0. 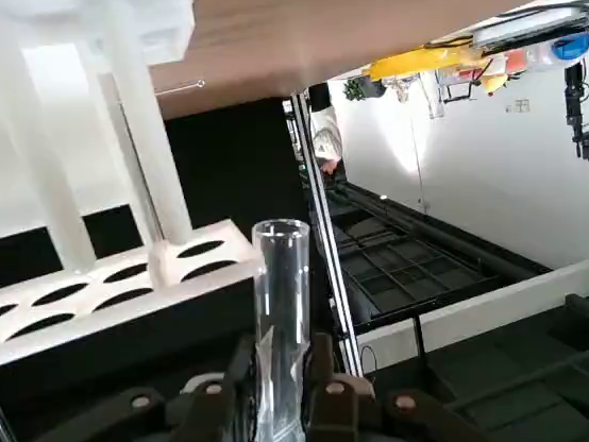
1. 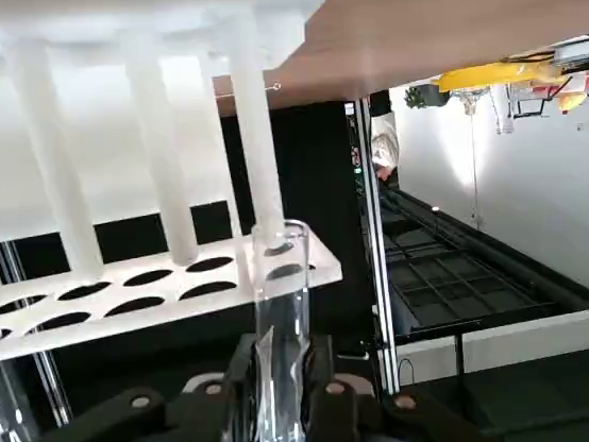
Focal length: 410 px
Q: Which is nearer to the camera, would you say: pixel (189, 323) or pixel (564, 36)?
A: pixel (564, 36)
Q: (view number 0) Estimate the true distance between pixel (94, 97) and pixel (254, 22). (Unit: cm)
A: 9.3
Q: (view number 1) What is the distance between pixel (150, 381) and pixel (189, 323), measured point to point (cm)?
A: 25.8
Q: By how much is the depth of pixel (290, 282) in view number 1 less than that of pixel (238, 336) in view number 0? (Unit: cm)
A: 130.1
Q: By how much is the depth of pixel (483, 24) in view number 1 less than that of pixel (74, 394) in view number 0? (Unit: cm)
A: 112.1
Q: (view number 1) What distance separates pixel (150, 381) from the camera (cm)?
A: 144.9
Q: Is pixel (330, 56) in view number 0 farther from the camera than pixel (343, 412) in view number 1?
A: yes
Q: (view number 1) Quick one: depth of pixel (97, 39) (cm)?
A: 11.3
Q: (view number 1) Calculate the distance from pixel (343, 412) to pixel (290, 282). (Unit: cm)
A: 4.6
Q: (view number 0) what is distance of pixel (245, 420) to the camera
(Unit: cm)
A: 12.1
